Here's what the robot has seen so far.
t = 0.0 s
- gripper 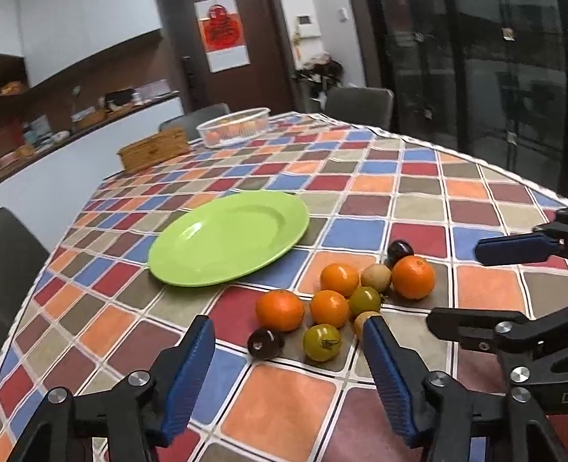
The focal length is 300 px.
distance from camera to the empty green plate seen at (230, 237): 40.2 centimetres.
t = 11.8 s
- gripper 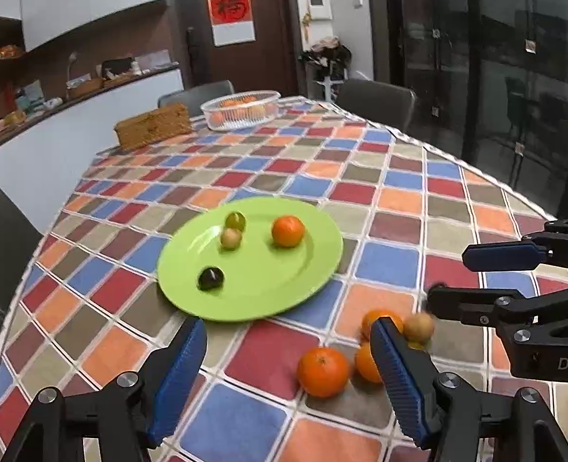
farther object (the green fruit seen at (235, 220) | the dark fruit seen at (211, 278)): The green fruit.
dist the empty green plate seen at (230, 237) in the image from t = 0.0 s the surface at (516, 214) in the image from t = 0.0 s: 40.0 centimetres.
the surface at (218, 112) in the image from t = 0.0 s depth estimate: 136.6 centimetres.
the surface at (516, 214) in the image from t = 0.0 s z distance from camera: 31.7 centimetres.
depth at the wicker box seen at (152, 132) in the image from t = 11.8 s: 88.3 centimetres.
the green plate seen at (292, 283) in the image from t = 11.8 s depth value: 30.2 centimetres.
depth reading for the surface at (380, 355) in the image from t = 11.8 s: 10.0 centimetres.
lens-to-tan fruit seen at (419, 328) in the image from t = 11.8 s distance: 22.7 centimetres.
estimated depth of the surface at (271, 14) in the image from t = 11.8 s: 201.8 centimetres.
